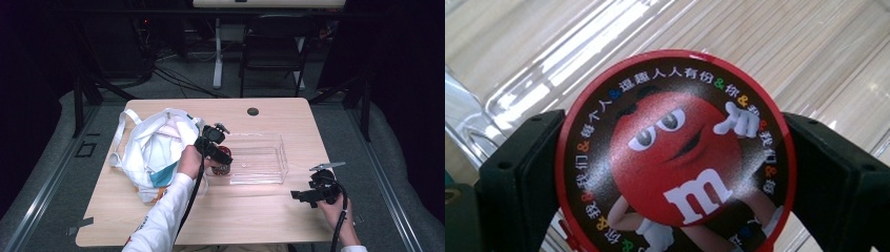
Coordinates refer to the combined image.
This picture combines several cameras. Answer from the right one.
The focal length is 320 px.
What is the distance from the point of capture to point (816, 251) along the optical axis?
20.1cm

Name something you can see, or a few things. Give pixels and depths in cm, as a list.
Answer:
- round tin (675, 169): 8.0 cm

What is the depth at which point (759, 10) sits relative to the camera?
8.81 inches

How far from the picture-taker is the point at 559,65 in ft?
0.653

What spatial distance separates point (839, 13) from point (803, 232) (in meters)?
0.154

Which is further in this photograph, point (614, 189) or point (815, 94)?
point (815, 94)

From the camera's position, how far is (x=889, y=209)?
0.240 ft

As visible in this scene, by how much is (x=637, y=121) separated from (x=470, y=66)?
0.165 m

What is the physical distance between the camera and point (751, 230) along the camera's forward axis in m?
0.080

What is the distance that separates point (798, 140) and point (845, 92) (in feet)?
0.520

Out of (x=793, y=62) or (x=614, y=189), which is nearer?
(x=614, y=189)

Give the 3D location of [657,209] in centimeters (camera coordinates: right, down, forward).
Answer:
(-0.3, 2.1, 7.9)

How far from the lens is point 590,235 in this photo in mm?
77

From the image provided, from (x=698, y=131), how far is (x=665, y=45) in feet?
0.459

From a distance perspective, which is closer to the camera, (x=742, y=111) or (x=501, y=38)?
(x=742, y=111)

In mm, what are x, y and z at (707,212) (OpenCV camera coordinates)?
(10, 22, 80)

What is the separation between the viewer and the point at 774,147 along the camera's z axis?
0.276 feet

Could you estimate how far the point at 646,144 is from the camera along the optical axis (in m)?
0.081
